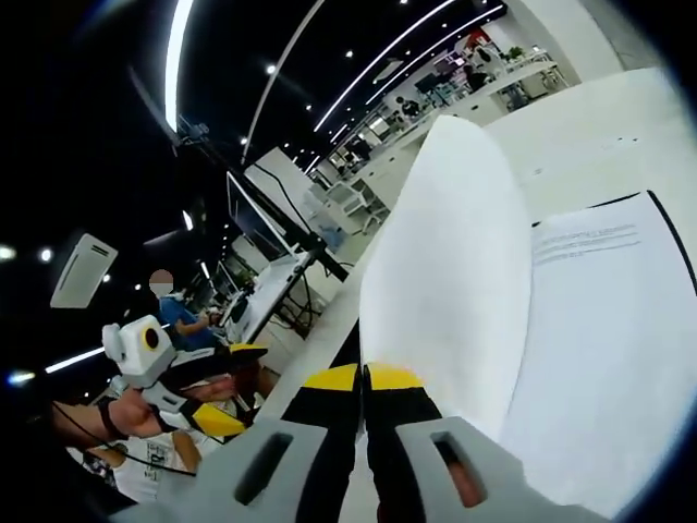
- What's the camera's distance to the spot at (x=259, y=353)? Report lengths in inches.
- 9.9 inches or so.
- What distance separates the spot at (x=545, y=319) from the camera? Report lengths in inches.
- It's 5.7 inches away.
- Quick one: depth of the spot at (x=540, y=336)? Report lengths in inches.
- Close to 5.5 inches.
- What's the distance from my viewpoint to the spot at (x=400, y=177)? Report lengths in inches.
- The spot at (x=400, y=177) sits about 97.2 inches away.
- Give me the depth of the spot at (x=356, y=114). Report lengths in inches.
- It's roughly 191.7 inches from the lens.
- How far from the camera would you say the spot at (x=233, y=186) is? Report lengths in inches.
- Depth: 16.5 inches.
